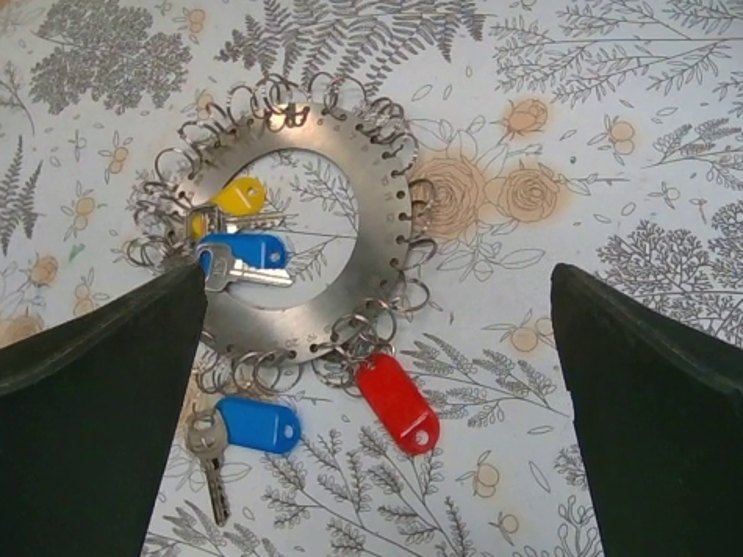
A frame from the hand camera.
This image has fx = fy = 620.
Query: If this photo were mirrored by mistake, on which side of the blue key located at (266,427) would the red key located at (399,404) appear, right or left?
1. right
2. left
Result: 2
Query: Does the blue key located at (266,427) sit sideways between the red key located at (399,404) and the image's left edge?
1. no
2. yes
Result: 2
Query: Looking from the bottom of the picture upward, is the yellow key located at (243,197) seen later than the red key located at (399,404)?
1. yes
2. no
Result: 1
